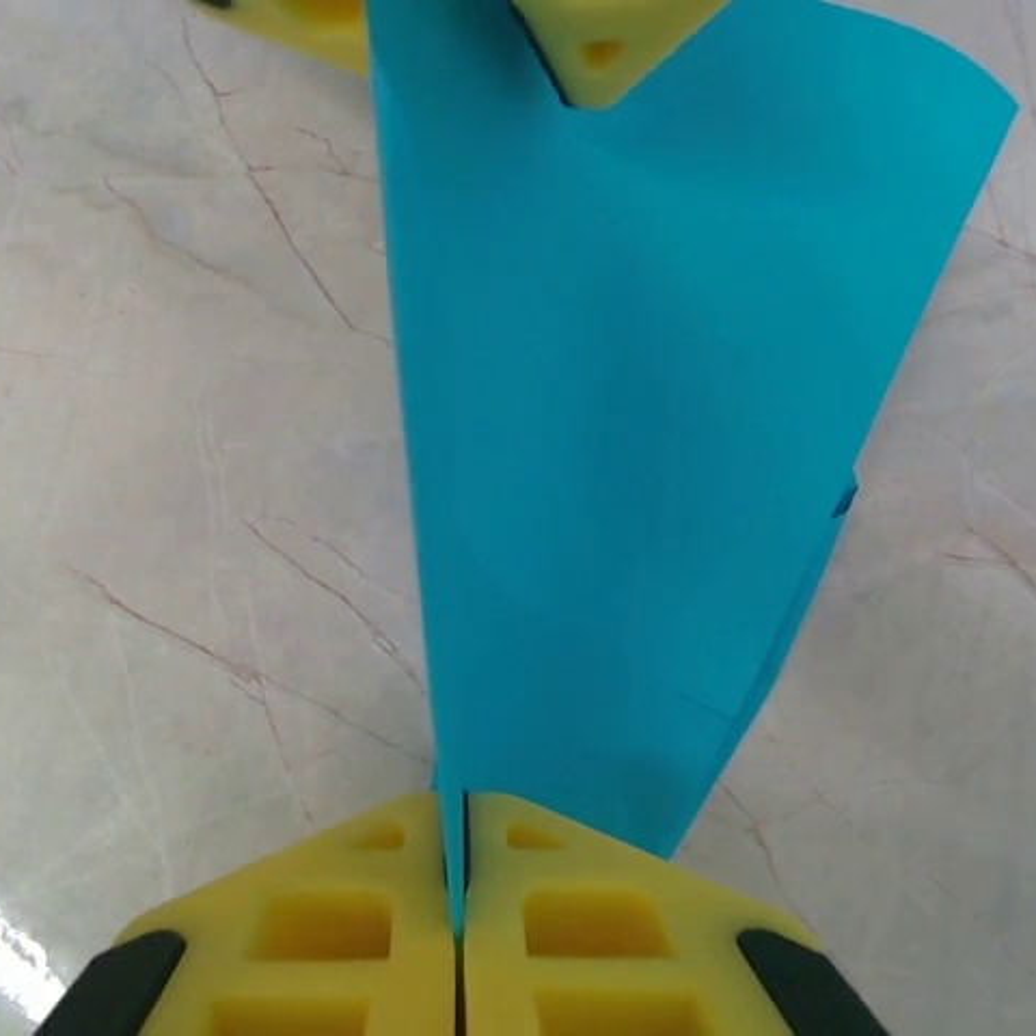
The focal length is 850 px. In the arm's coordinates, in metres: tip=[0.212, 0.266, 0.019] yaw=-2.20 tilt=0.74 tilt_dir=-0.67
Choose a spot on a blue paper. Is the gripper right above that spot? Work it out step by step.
Blue paper: at (659, 296)
Spot straight below the gripper: (455, 833)
Error right in the picture ≈ 0.030 m
Error up in the picture ≈ 0.071 m
Picture right, in the arm's axes = (cos(yaw), sin(yaw)) = (cos(-2.20), sin(-2.20)) = (-0.589, -0.808)
Picture up, in the arm's axes = (-sin(yaw), cos(yaw)) = (0.808, -0.589)
Move = error right × picture right + error up × picture up = 0.030 × (-0.589, -0.808) + 0.071 × (0.808, -0.589) = (0.040, -0.066) m
Target = tip + move = (0.212, 0.266) + (0.040, -0.066) = (0.252, 0.200) m
Length of the move = √(0.040² + (-0.066)²) = 0.077 m
Lined up (within 0.02 m)? 0.077 ≥ 0.02, so no
